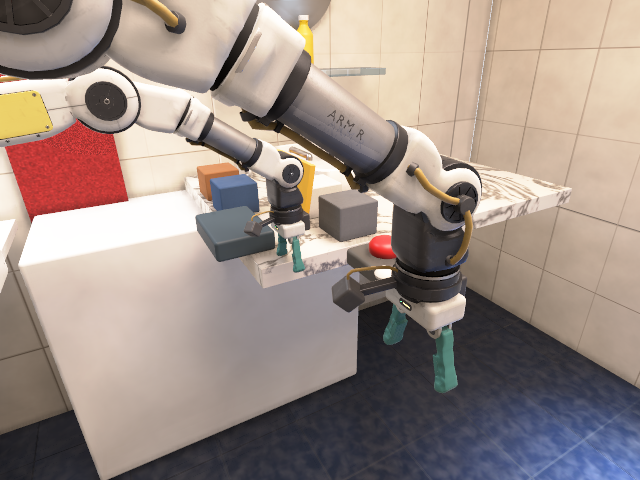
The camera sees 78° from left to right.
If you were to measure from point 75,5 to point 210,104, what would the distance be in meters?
1.358

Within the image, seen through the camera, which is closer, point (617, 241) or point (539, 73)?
point (617, 241)

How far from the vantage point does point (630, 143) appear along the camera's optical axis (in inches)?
59.84

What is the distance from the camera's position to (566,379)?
1.738 metres

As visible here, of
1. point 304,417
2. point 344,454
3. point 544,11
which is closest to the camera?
point 344,454

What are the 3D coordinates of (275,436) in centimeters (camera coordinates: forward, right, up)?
(150.1, -16.9, -74.8)

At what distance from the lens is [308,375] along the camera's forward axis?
1635 mm

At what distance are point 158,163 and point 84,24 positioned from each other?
4.435 feet

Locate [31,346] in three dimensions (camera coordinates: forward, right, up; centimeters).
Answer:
(146.4, -107.1, -39.5)

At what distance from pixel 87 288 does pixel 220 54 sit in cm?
106.9

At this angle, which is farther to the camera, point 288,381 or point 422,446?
point 288,381

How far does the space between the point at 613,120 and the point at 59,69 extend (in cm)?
190.8

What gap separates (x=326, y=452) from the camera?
1437mm

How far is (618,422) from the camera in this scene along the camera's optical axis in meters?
1.532

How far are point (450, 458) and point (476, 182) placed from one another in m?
1.394

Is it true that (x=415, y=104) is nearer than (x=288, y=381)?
No

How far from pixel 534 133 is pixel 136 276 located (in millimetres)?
1798

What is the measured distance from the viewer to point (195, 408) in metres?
1.417

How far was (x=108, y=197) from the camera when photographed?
1377mm

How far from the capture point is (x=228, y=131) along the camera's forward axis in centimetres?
66.0

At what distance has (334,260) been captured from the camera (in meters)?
0.926

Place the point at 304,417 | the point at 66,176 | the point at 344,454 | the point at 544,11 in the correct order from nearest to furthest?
the point at 66,176 → the point at 344,454 → the point at 304,417 → the point at 544,11

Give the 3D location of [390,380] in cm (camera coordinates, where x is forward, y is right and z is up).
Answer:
(175.0, 31.3, -62.3)
